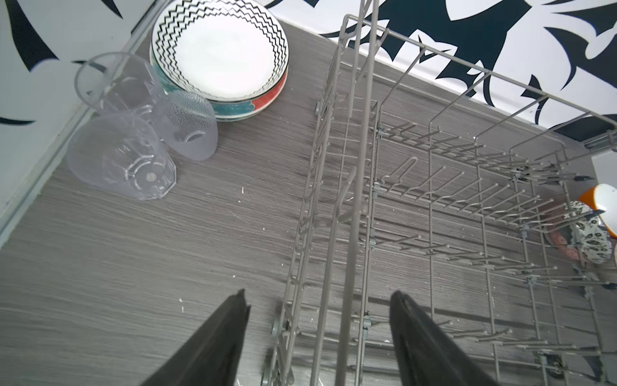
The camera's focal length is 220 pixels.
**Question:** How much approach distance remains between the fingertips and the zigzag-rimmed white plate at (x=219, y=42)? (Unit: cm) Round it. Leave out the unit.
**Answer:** 39

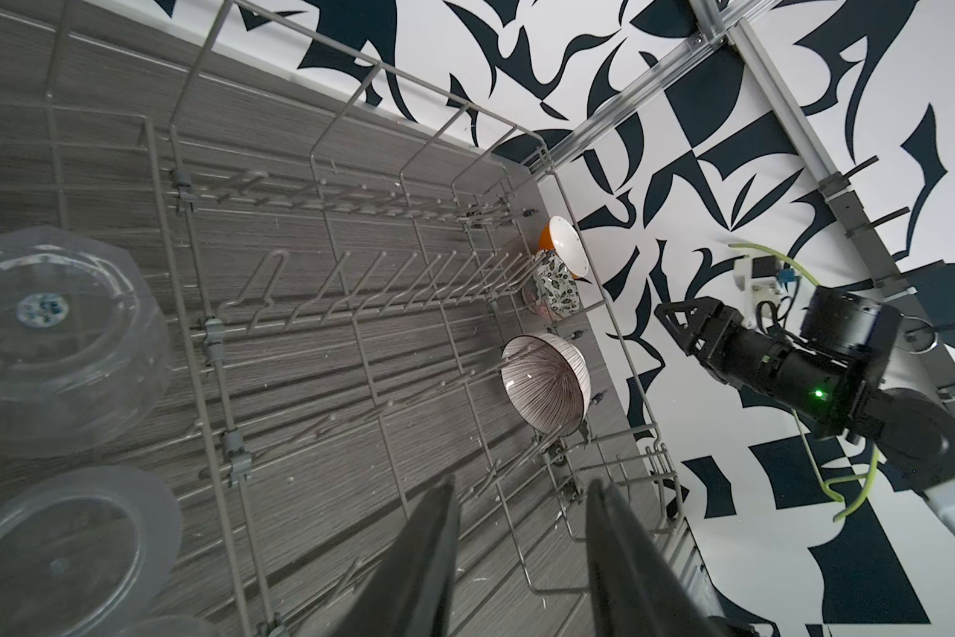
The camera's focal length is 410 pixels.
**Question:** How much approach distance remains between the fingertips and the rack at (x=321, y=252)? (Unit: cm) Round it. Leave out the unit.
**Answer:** 32

